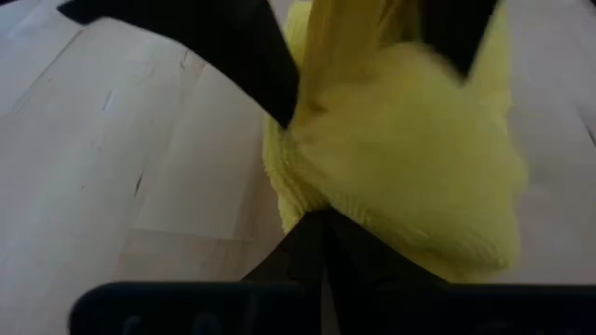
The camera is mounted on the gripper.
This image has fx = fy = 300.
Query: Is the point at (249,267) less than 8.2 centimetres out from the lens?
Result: No.
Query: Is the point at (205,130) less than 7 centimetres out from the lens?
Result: No.
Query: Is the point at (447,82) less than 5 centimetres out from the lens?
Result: No.
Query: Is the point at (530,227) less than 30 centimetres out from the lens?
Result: Yes.
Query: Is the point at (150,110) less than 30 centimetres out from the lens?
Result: Yes.
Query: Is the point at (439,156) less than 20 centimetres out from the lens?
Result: Yes.
